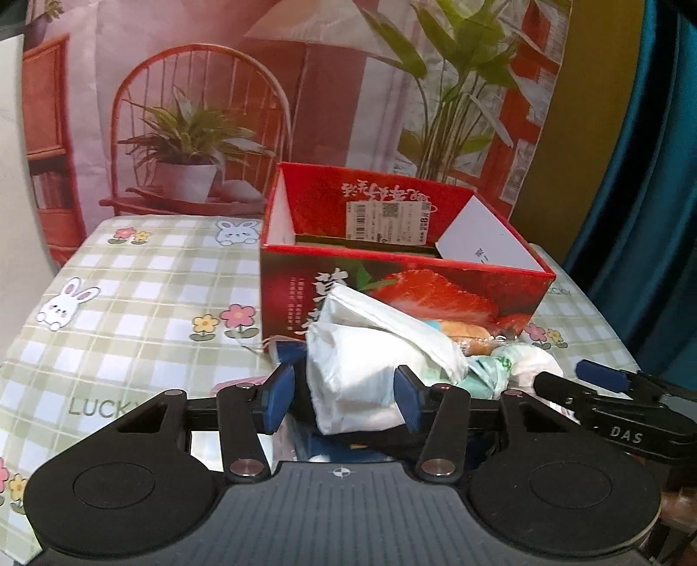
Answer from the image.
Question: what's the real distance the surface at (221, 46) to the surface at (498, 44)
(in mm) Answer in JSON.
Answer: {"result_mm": 512}

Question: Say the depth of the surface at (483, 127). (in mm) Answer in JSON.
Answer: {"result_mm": 539}

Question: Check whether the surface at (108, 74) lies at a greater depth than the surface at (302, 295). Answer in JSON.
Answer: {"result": true}

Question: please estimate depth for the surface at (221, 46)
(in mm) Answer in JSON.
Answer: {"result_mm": 432}

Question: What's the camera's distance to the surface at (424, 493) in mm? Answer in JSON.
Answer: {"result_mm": 52}

